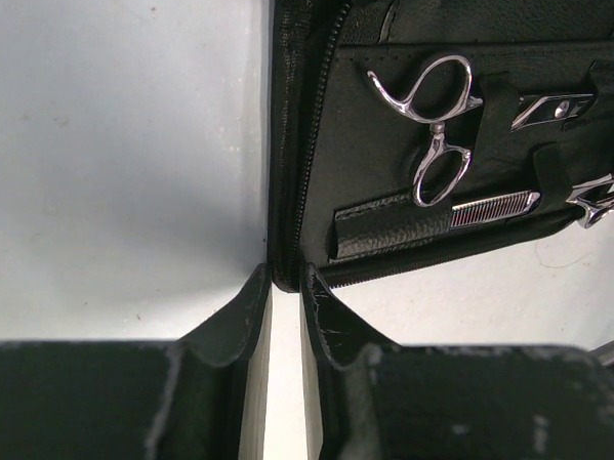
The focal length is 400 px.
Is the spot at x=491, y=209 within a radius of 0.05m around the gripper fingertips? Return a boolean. false
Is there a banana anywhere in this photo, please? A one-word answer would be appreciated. No
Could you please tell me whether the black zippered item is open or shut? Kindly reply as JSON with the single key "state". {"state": "open"}
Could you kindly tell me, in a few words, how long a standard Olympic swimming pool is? 50 metres
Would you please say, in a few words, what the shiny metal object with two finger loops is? A pair of scissors
